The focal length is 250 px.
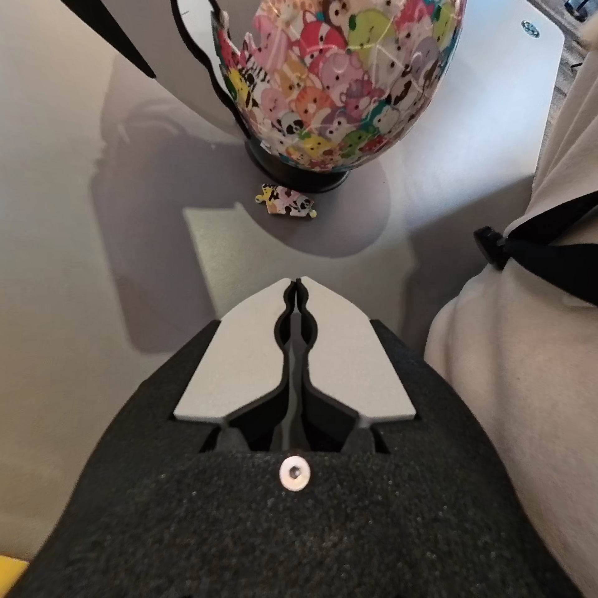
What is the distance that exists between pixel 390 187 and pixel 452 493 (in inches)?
8.93

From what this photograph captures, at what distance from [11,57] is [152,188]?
12.3 centimetres

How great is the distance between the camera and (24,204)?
14.3 cm

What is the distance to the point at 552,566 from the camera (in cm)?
4.1

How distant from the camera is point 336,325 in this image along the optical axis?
0.092 m

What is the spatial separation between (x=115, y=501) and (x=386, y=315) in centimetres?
17.2

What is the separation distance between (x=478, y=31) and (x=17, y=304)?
1.885 ft

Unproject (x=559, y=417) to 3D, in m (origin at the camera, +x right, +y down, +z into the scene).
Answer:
(0.096, 0.044, 0.093)

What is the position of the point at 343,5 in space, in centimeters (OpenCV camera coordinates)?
(1.6, -10.6, 9.0)

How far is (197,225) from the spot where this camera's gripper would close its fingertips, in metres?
0.080

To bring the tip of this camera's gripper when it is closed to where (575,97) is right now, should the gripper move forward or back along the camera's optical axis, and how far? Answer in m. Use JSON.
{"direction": "forward", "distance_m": 0.025}

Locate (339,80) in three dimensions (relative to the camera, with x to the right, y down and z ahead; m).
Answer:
(0.017, -0.092, 0.105)

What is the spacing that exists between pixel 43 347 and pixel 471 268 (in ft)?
0.982

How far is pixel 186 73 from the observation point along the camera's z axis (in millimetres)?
123

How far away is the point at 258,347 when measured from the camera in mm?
83

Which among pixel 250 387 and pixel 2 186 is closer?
pixel 250 387

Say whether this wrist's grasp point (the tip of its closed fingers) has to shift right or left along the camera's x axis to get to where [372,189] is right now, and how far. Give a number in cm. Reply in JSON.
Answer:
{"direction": "right", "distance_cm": 6.4}

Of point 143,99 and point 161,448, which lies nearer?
point 161,448

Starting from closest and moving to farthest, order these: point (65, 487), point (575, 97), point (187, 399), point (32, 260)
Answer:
1. point (187, 399)
2. point (65, 487)
3. point (32, 260)
4. point (575, 97)

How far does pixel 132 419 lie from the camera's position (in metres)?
0.062

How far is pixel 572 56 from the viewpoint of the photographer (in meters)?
2.047

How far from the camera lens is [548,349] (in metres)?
0.104

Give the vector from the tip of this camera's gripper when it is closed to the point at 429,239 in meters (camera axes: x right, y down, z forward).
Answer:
(0.113, -0.041, 0.073)

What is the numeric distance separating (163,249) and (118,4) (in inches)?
4.11

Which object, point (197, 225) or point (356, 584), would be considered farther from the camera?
point (197, 225)

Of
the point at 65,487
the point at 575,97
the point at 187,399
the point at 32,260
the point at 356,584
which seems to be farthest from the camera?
the point at 575,97

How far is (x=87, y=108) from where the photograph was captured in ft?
0.550
